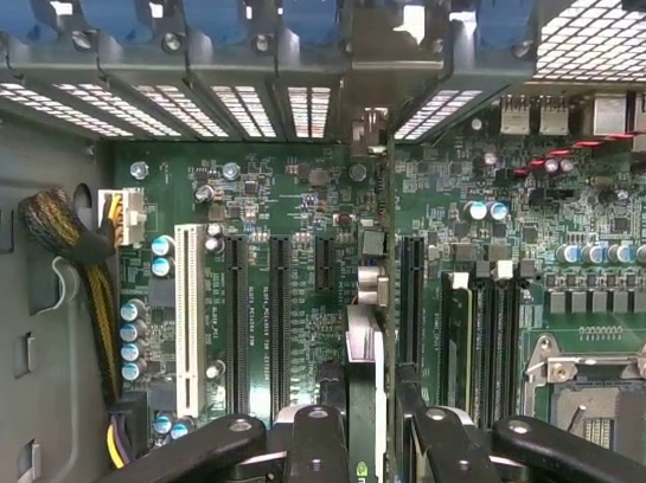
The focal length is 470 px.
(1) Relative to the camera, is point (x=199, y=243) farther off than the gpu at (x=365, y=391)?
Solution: yes
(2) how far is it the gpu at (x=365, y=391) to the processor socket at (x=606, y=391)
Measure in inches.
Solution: Looks like 6.3 in.
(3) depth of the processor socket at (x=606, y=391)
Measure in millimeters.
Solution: Maybe 222 mm.
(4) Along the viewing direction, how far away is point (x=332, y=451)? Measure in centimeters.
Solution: Point (x=332, y=451) sits about 8.9 cm away.
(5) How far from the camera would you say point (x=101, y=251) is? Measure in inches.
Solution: Estimated at 6.4 in.
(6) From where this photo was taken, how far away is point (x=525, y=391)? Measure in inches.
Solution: It's about 8.7 in away.
